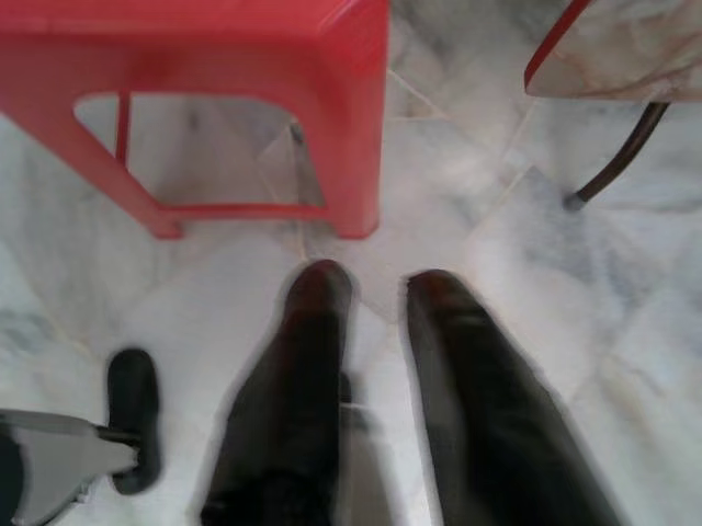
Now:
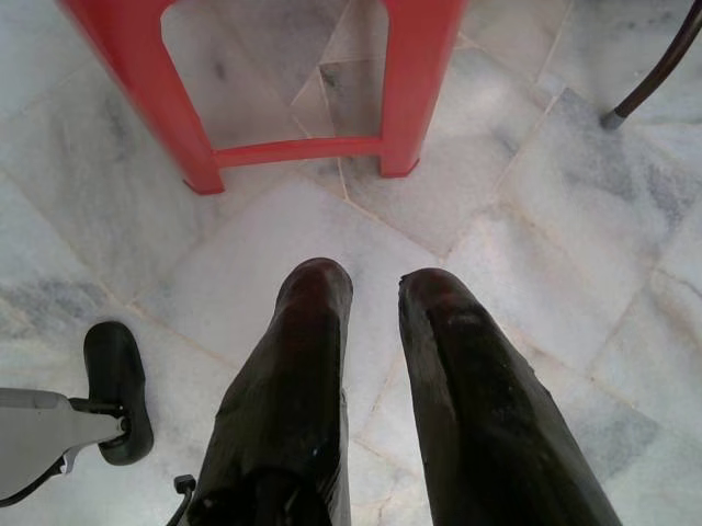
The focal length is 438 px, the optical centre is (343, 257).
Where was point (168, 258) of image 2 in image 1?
[120, 298]
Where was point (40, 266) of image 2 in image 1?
out of view
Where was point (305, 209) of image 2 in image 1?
[260, 263]
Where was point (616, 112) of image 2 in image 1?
[579, 195]
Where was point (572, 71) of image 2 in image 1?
[539, 150]
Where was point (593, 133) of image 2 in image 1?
[556, 212]
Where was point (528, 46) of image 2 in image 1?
[497, 122]
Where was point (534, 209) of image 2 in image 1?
[490, 284]
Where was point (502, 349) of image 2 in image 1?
on the gripper
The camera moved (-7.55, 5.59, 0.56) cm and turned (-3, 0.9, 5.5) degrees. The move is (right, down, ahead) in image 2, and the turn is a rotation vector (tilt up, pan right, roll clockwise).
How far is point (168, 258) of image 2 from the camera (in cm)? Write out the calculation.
Same point in image 1: (120, 298)
Lens distortion: small
Corrected for the turn = (120, 298) rotated by (3, -0.9, -5.5) degrees = (116, 297)
Shift in x = 116 - 168 = -52 px
Pixels from centre = 116 - 343 = -227 px
Depth = (focal length * move right - pixels from centre * move ahead) / shift = (438 * (-7.55) - (-227) * 0.56) / (-52) = (-3306.9 - (-127.12)) / (-52) = -3179.78 / (-52) = 61.1 cm
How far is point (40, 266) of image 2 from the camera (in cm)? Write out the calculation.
Same point in image 1: out of view, so can't triangulate
Depth by eye: about 61.4 cm
